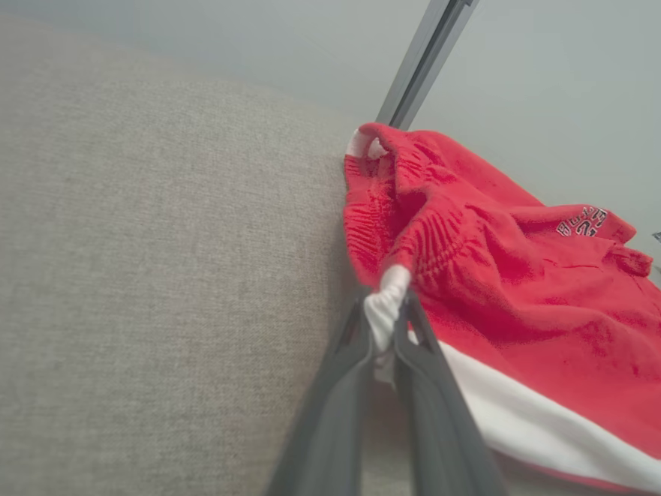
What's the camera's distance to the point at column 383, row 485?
119 mm

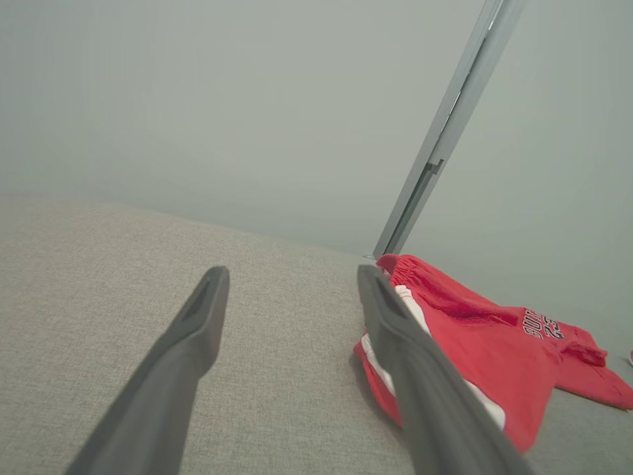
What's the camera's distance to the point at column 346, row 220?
767 mm

